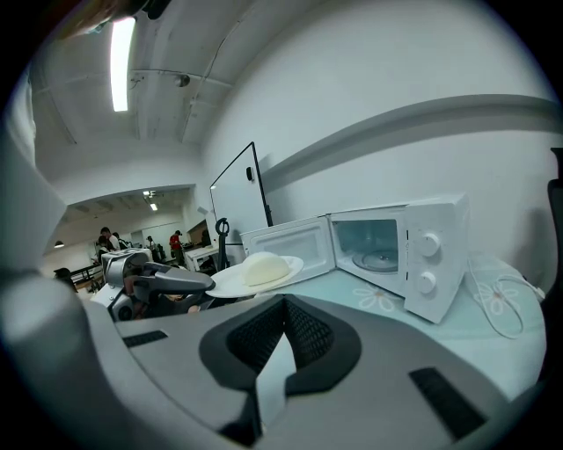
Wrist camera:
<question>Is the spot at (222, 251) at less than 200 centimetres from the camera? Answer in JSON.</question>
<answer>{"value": true}</answer>
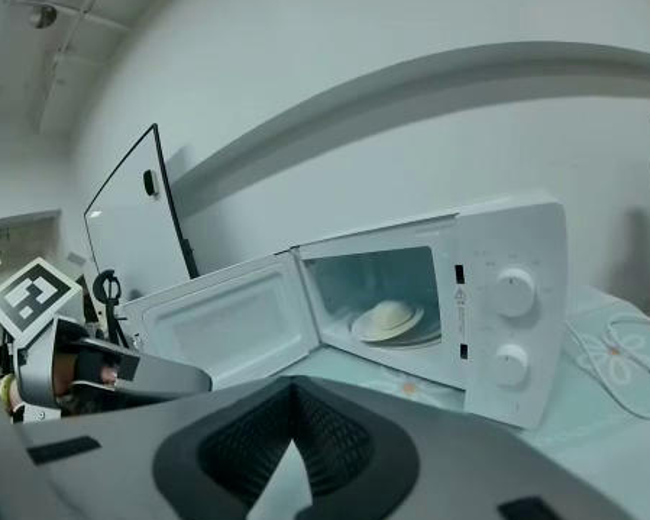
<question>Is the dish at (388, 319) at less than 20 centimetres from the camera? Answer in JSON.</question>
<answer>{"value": false}</answer>
